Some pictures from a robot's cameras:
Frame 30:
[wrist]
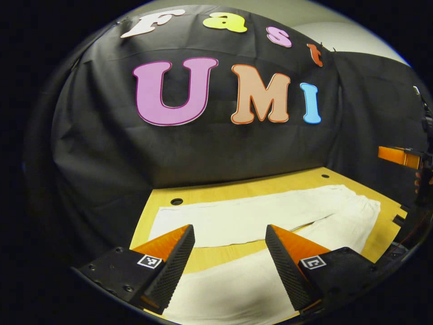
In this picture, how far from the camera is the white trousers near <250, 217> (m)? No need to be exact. 0.40 meters
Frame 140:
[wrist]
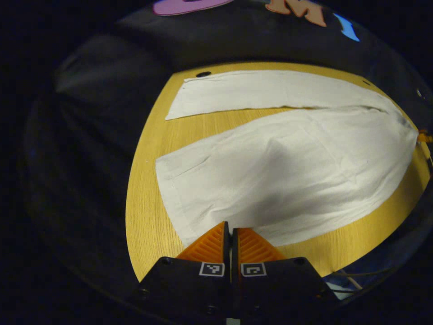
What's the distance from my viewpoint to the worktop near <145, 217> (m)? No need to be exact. 0.17 meters
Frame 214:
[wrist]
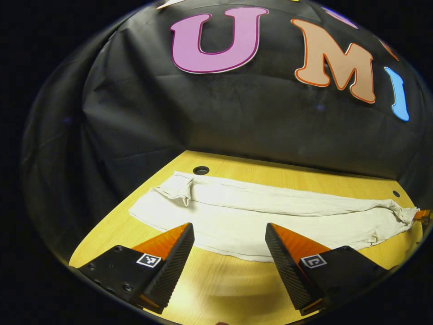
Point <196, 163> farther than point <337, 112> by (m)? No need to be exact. 0.25 meters
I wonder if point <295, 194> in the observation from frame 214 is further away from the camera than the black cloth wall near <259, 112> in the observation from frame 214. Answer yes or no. no
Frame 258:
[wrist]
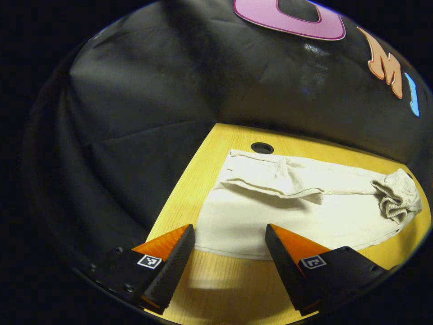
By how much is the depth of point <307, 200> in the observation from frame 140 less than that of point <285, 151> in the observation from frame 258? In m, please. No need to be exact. 0.19 meters
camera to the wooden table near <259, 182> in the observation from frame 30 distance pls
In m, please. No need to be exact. 0.61 meters
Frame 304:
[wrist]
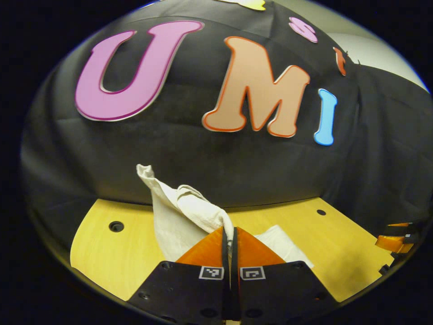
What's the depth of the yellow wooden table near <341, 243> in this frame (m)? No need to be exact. 0.27 meters
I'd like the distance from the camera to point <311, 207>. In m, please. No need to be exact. 0.51 meters
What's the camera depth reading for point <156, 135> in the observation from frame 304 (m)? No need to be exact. 0.29 meters
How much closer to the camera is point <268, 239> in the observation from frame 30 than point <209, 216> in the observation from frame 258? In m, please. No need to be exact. 0.04 meters
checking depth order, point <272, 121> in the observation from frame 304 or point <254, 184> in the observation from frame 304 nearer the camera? point <272, 121> in the observation from frame 304
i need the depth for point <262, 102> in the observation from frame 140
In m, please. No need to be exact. 0.24 meters
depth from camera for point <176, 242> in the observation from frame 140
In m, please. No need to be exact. 0.14 meters
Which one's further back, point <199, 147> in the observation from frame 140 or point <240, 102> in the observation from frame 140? point <240, 102> in the observation from frame 140
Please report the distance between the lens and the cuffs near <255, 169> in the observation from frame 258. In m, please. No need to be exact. 0.25 meters
